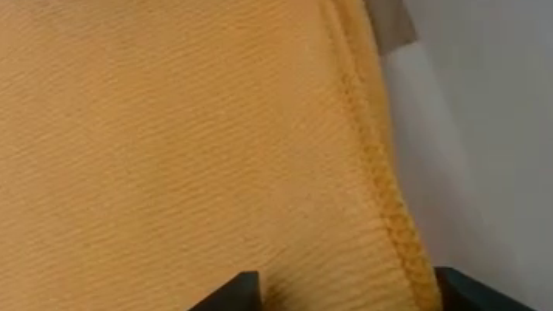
- Left of the end effector or right of it, where's the orange towel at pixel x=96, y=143? Return JSON.
- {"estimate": "left"}
- What's the gripper-frame vertical offset between the gripper's line and the orange towel? Report lengths in mm. Return JSON. Use signs: + is down.
- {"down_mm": -23}
